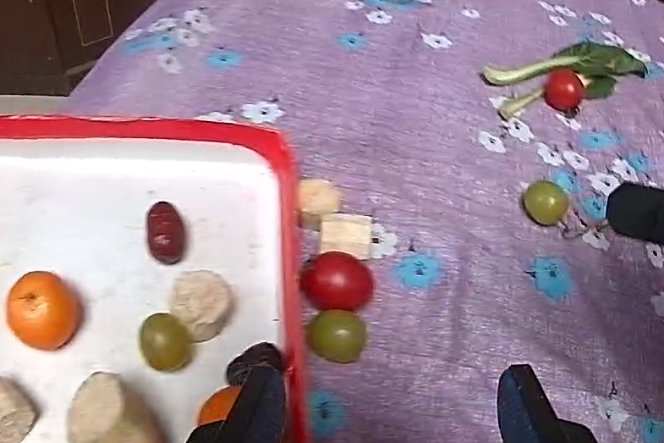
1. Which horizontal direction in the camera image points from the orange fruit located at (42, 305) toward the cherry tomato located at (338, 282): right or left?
right
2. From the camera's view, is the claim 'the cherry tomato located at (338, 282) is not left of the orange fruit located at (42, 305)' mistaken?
no
